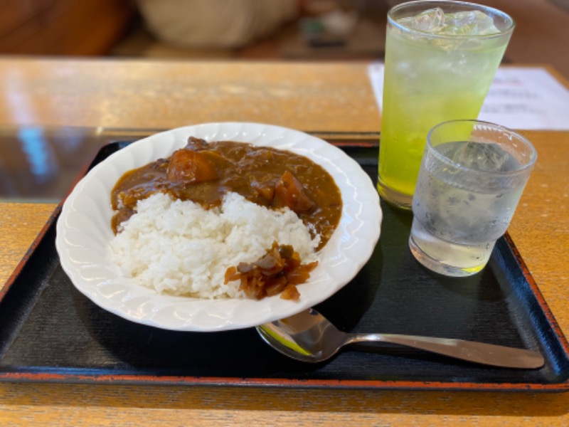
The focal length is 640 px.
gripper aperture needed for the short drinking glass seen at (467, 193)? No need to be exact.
Roughly 0.07 metres.
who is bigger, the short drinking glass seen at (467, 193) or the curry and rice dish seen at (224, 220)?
The curry and rice dish.
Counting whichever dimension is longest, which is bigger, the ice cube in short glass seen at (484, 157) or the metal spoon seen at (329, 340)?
The metal spoon.
